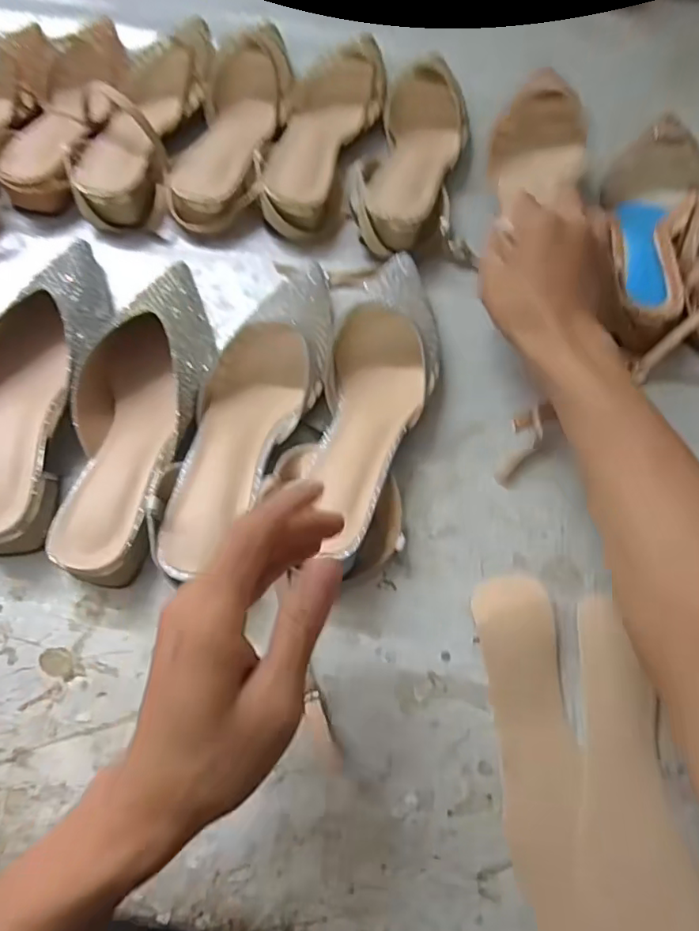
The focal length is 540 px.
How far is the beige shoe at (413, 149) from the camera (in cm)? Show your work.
Edge pixels: (449, 67), (368, 251)
True span across the line of sight: about 18.6 cm
Span in pixels = sqrt((449 - 368)^2 + (251 - 67)^2) = 201 px
Distance from the camera = focal length * true span / span in pixels = 540 * 18.6 / 201 = 50.0 cm
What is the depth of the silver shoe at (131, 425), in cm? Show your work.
Edge pixels: (184, 263), (75, 578)
True span across the line of sight: about 24.0 cm
Span in pixels = sqrt((184 - 75)^2 + (578 - 263)^2) = 333 px
Distance from the camera = focal length * true span / span in pixels = 540 * 24.0 / 333 = 38.9 cm
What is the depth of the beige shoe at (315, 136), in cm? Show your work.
Edge pixels: (369, 34), (281, 237)
True span across the line of sight: about 20.8 cm
Span in pixels = sqrt((369 - 281)^2 + (237 - 34)^2) = 221 px
Distance from the camera = focal length * true span / span in pixels = 540 * 20.8 / 221 = 50.8 cm
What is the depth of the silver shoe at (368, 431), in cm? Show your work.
Edge pixels: (403, 252), (345, 573)
True span across the line of sight: about 23.9 cm
Span in pixels = sqrt((403 - 345)^2 + (573 - 252)^2) = 326 px
Distance from the camera = focal length * true span / span in pixels = 540 * 23.9 / 326 = 39.6 cm
